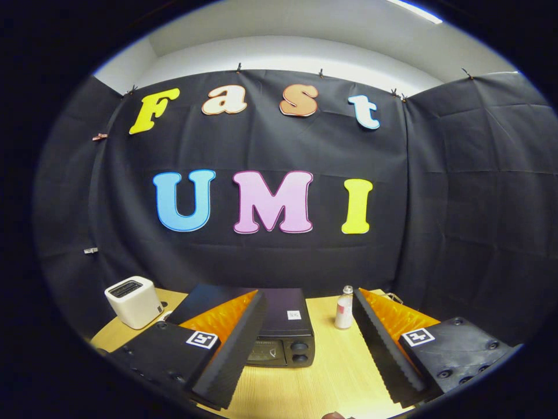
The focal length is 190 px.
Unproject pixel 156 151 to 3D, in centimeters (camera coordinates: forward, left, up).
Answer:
(82.5, 67.7, 36.1)

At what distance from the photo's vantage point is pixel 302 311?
0.382 metres

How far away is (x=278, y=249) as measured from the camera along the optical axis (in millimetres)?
861

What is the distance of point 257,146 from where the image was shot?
87.4 centimetres

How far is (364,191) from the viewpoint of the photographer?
0.907m

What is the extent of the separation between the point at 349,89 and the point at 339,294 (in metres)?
1.417

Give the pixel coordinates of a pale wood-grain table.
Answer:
[331,372]

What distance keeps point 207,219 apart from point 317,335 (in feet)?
2.322

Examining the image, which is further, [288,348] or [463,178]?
[463,178]

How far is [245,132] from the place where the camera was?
871mm

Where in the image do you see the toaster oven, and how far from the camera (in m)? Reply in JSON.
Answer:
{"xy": [278, 326], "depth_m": 0.322}

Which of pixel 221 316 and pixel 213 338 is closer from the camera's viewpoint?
pixel 213 338

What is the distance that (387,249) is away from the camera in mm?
921

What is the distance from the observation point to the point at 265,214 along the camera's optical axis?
34.08 inches

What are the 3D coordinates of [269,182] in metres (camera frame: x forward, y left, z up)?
(0.873, 0.044, 0.143)

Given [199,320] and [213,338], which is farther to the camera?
[199,320]

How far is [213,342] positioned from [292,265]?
0.840m

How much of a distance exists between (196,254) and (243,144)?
643mm

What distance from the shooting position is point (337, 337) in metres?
0.430
